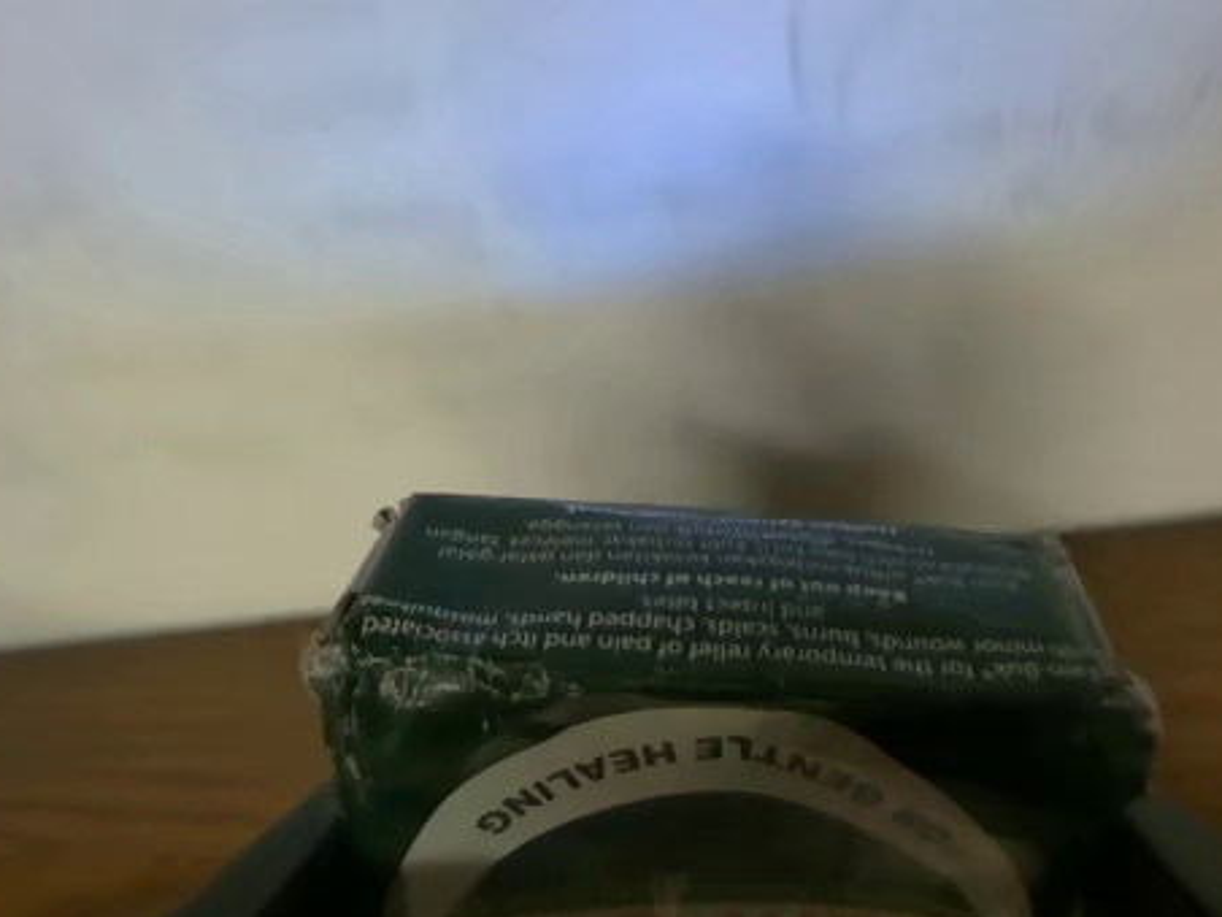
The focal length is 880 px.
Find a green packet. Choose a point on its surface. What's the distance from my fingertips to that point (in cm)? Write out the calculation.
Where the fingertips would meet: pixel (687, 805), depth ≈ 9.5 cm
Green packet: pixel (736, 742), depth ≈ 6.6 cm
Ahead = object depth − fingertip depth = 6.6 − 9.5 = -2.9 cm
Right of the fingertips ≈ 0.4 cm
Down from the fingertips ≈ -1.5 cm
Straight-line distance = √(ahead² + right² + down²) = √((-2.9)² + 0.4² + (-1.5)²) = 3.3 cm
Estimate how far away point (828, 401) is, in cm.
21.2
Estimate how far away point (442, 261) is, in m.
0.171
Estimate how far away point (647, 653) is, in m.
0.067
